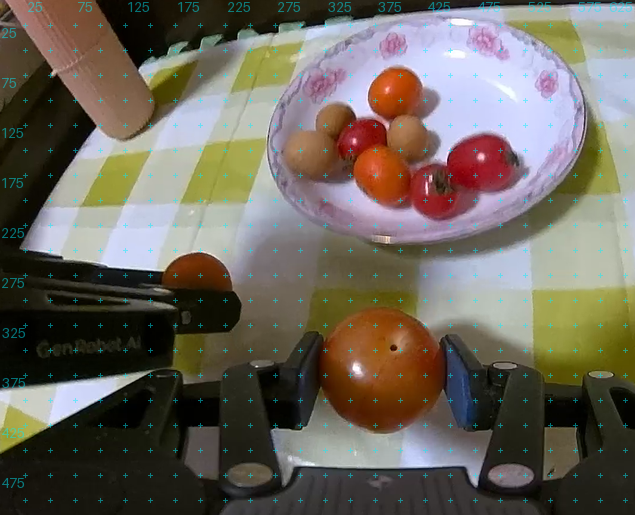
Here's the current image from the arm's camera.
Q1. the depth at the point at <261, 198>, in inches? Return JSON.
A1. {"answer_in": 11.0}

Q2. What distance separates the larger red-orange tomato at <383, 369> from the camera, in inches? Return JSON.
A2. {"answer_in": 4.7}

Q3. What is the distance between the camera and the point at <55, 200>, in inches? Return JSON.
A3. {"answer_in": 14.0}

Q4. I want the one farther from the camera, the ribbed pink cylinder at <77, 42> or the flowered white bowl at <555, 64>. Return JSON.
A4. {"answer": "ribbed pink cylinder"}

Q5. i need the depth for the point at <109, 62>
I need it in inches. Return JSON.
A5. {"answer_in": 12.0}

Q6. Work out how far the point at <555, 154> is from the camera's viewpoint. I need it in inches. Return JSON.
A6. {"answer_in": 7.8}

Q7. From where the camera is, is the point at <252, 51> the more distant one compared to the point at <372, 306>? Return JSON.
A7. {"answer": true}

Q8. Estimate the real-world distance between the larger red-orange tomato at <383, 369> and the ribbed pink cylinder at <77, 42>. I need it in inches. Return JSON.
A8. {"answer_in": 12.6}

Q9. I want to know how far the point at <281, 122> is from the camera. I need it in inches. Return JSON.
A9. {"answer_in": 10.4}

